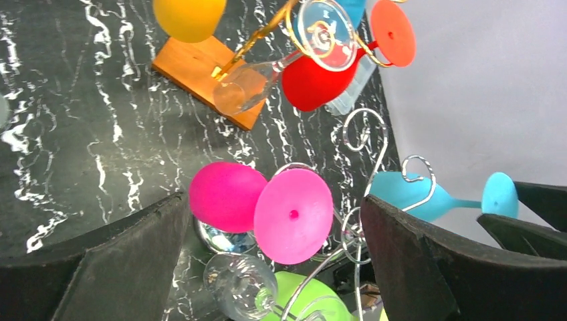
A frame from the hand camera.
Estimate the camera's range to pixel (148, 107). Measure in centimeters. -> 49.7 cm.
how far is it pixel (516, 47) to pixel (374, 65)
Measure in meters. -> 0.302 m.
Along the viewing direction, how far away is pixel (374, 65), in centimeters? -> 78.4 cm.
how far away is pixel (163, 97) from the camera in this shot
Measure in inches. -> 20.2 in.
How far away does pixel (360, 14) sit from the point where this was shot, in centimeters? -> 40.2 cm.
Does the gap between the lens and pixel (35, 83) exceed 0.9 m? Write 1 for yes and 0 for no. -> 0
